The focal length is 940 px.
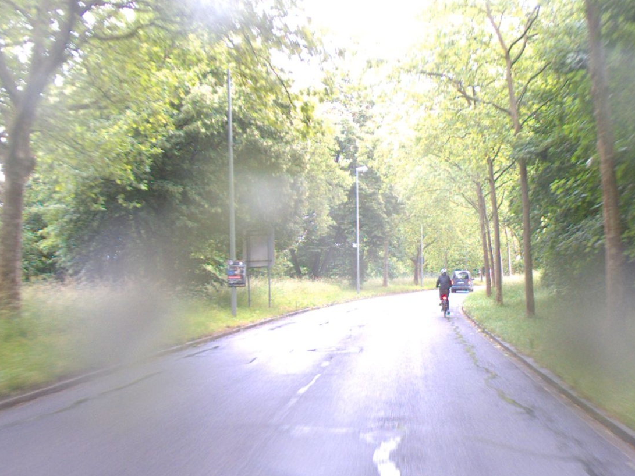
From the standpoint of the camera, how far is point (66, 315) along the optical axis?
77.9 ft

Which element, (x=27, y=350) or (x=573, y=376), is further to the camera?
(x=27, y=350)

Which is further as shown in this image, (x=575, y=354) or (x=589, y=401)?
(x=575, y=354)

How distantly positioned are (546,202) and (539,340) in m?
10.4

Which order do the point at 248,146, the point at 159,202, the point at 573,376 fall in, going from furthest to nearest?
the point at 159,202
the point at 248,146
the point at 573,376

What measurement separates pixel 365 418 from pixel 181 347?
11285 millimetres

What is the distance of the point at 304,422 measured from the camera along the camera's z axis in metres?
10.2

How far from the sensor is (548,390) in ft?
41.8

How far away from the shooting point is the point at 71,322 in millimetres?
22437

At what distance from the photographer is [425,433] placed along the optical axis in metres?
9.16

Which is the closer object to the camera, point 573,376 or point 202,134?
point 573,376

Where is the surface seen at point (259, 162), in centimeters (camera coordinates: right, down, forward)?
(-228, -290, 3818)

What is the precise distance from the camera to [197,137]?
36.3m

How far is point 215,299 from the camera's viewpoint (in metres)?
41.2

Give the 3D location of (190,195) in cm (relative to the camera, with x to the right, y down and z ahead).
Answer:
(-479, -152, 3646)

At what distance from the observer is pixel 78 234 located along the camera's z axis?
3796cm

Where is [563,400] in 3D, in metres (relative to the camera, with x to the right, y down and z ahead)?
(3.14, 1.98, 11.75)

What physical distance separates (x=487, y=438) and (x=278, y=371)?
24.3 feet

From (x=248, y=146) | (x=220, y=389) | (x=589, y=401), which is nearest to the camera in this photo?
(x=589, y=401)

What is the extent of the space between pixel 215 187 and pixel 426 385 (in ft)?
80.7

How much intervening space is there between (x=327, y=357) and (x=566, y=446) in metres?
9.85

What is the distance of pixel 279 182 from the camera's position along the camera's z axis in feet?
126

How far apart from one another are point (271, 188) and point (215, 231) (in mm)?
2772
